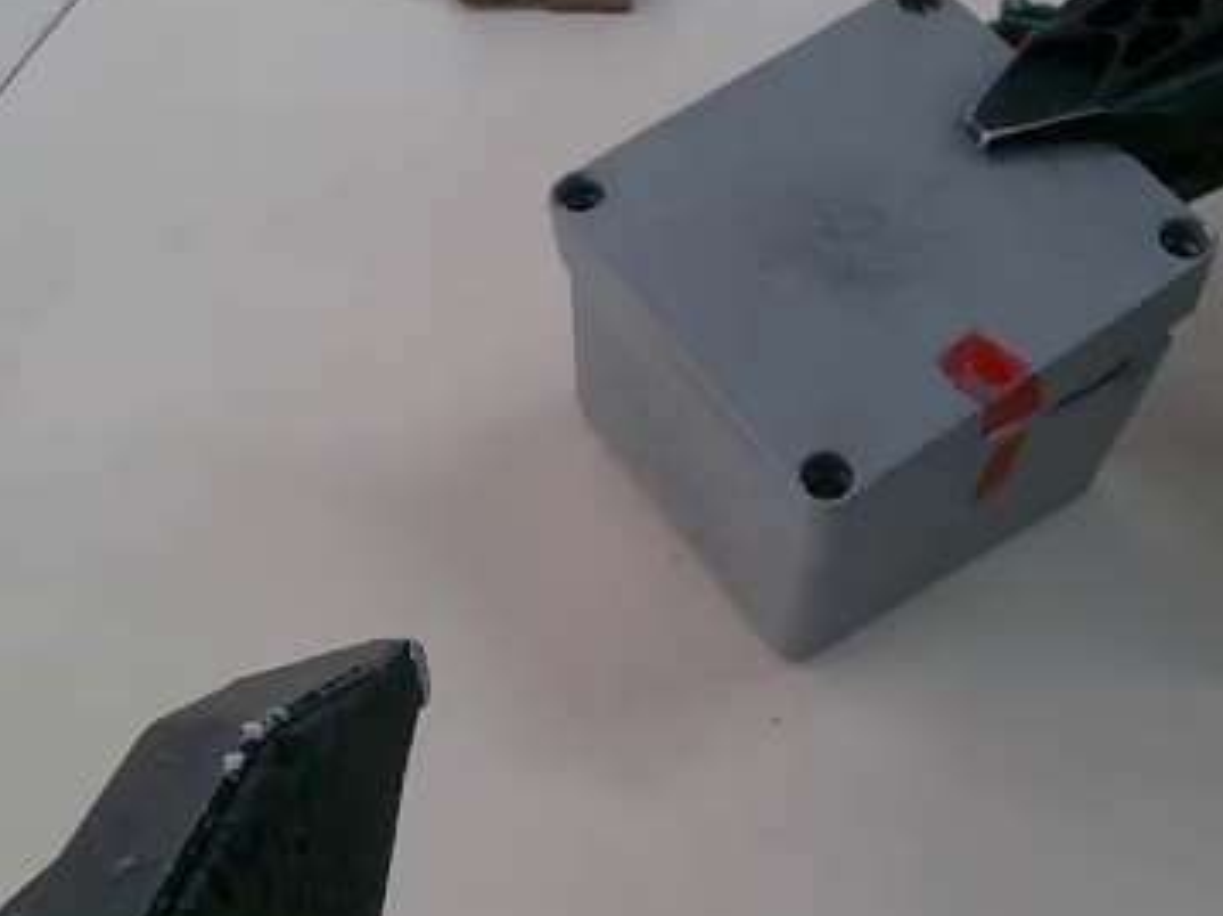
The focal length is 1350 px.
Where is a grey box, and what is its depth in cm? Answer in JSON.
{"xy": [869, 340], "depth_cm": 19.5}
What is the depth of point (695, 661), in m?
0.237
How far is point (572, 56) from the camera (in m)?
0.314
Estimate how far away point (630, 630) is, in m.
0.238
